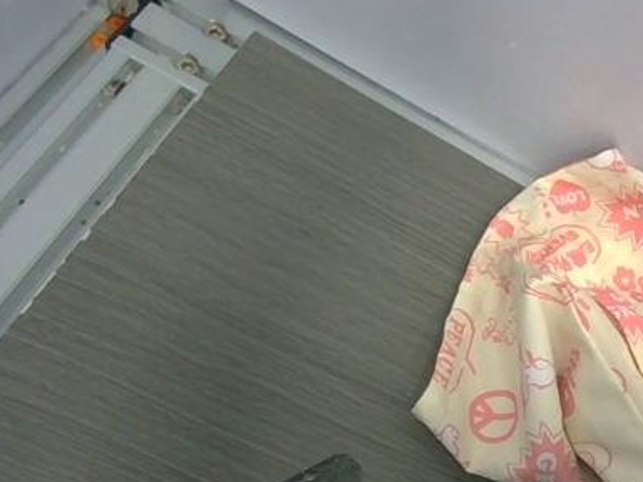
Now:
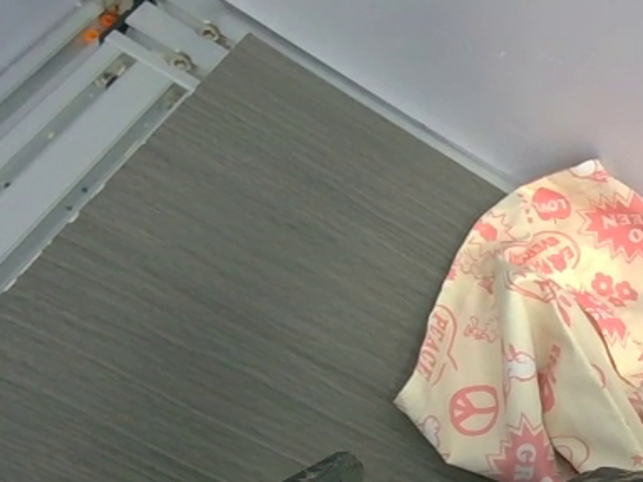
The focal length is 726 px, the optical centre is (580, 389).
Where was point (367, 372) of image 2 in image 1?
[384, 380]
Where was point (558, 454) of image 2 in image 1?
[580, 460]
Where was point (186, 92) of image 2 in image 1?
[194, 97]
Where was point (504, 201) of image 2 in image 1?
[521, 196]
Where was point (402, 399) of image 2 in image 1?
[420, 408]
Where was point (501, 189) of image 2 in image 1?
[518, 183]
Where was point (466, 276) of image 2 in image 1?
[483, 277]
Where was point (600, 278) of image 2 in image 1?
[621, 272]
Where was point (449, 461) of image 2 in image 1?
[469, 469]
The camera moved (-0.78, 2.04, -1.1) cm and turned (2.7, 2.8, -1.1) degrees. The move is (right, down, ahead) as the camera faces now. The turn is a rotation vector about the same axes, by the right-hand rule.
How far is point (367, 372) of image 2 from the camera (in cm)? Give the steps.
In image 1: (384, 380)
Lens distortion: small
Corrected for the turn = (384, 380) rotated by (-2.7, -2.8, 1.1) degrees = (345, 410)
Shift in y = 410 − 372 = 38 px
Pixels from centre = 410 − 389 = 21 px
Depth = (focal length × move down − pixels from centre × move ahead) / shift = (726 × 2.04 − 21 × (-1.1)) / 38 = (1481.04 − (-23.1)) / 38 = 1504.14 / 38 = 39.6 cm
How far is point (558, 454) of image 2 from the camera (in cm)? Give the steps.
In image 1: (580, 460)
Lens distortion: small
Corrected for the turn = (580, 460) rotated by (-2.7, -2.8, 1.1) degrees = (543, 494)
Shift in y = 494 − 454 = 40 px
Pixels from centre = 494 − 389 = 105 px
Depth = (focal length × move down − pixels from centre × move ahead) / shift = (726 × 2.04 − 105 × (-1.1)) / 40 = (1481.04 − (-115.5)) / 40 = 1596.54 / 40 = 39.9 cm
